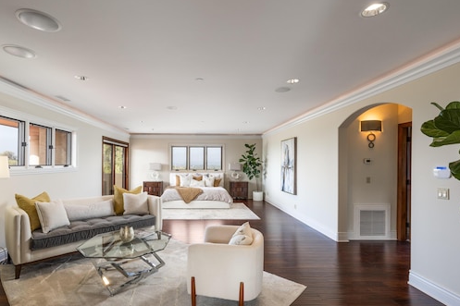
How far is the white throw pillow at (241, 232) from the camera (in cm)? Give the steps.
Edges: (229, 240), (253, 240)
True size ≈ 23.4 cm
Apparent size = 253 - 229 = 24 px
Focal length ≈ 250 px
Distance = focal length * true size / apparent size = 250 * 23.4 / 24 = 243.8 cm
